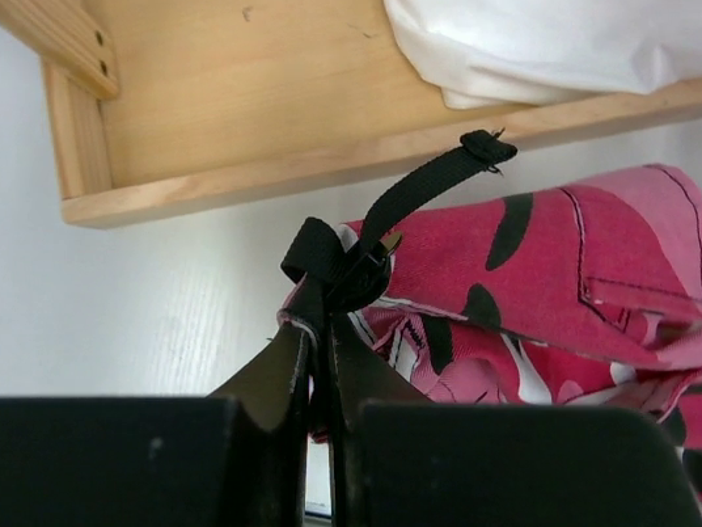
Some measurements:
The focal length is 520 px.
Query: the depth at the point at (x=274, y=517) (cm)? Digits only.
Result: 6.2
Query: What distance separates the point at (x=224, y=274) from the camera (cm)? Digits only.
Result: 37.4
Query: So is the point at (x=221, y=185) further from the camera than 59 centimeters, would you say? Reply YES or NO.
Result: NO
Query: How much is the distance from the point at (x=490, y=81) to the point at (x=221, y=185) (cm)? Digits only.
Result: 18.9
Query: When you look at this photo, can you tell me which of the two, the point at (x=697, y=26) or the point at (x=519, y=32), is positioned farther away from the camera that took it?
Result: point at (x=519, y=32)
Query: Let me know whether the point at (x=490, y=81) is farther from the camera than 20 centimeters. Reply YES or NO.
Result: YES
Query: How far away does the point at (x=312, y=302) sit from the point where this was shot (cm)? Digits only.
Result: 13.1
